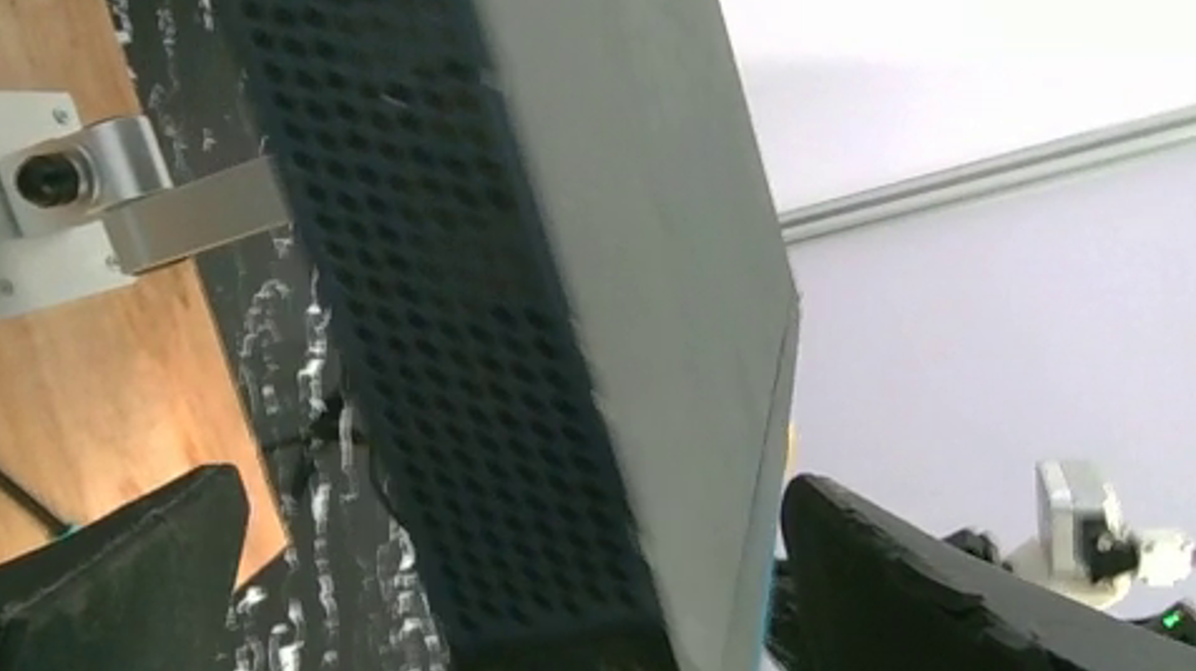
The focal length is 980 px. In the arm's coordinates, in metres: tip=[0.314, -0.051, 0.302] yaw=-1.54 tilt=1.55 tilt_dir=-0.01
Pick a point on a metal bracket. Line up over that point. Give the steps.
Metal bracket: pixel (94, 194)
Where the gripper would land: left of the image
Offset right in the image ≈ 0.069 m
Offset up in the image ≈ 0.238 m
Image right, in the arm's axes = (cos(yaw), sin(yaw)) = (cos(-1.54), sin(-1.54)) = (0.031, -1.000)
Image up, in the arm's axes = (-sin(yaw), cos(yaw)) = (1.000, 0.031)
Move = offset right · image right + offset up · image up = 0.069 · (0.031, -1.000) + 0.238 · (1.000, 0.031) = (0.240, -0.062) m
New position = tip + move = (0.314, -0.051) + (0.240, -0.062) = (0.554, -0.113) m
Distance to move = √(0.240² + (-0.062)²) = 0.248 m
Lined up to begin with (within 0.02 m)? 0.248 ≥ 0.02, so no
